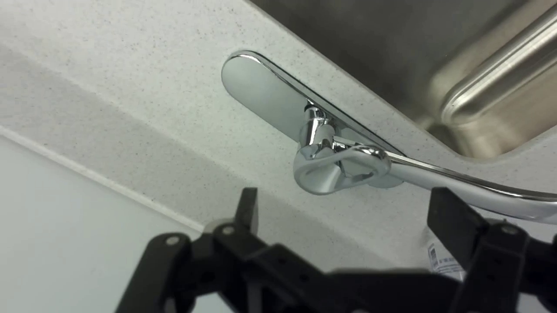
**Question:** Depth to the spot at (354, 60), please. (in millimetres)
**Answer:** I'd estimate 453 millimetres.

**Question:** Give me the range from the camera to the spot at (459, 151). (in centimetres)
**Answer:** Looks like 38.7 centimetres.

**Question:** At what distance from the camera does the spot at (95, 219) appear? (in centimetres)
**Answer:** Around 32.5 centimetres.

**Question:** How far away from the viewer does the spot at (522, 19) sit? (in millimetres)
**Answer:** 395 millimetres or so.

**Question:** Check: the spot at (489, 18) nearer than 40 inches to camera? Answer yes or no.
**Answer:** yes

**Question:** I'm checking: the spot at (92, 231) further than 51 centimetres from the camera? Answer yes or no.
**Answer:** no

